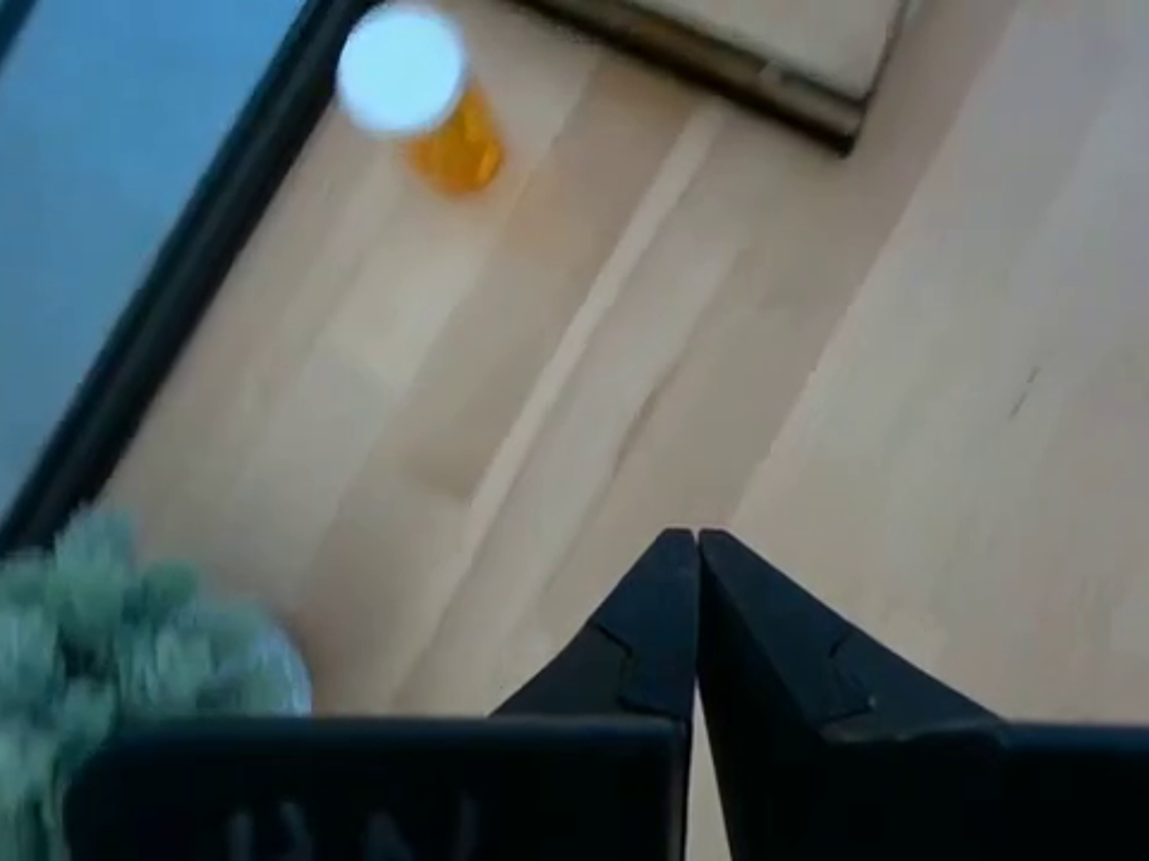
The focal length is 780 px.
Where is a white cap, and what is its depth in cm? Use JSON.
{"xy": [403, 70], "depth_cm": 26.7}
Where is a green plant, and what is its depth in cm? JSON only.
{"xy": [25, 654], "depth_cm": 20.3}
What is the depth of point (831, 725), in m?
0.06
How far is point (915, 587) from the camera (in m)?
0.29
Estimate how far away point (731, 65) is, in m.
0.29
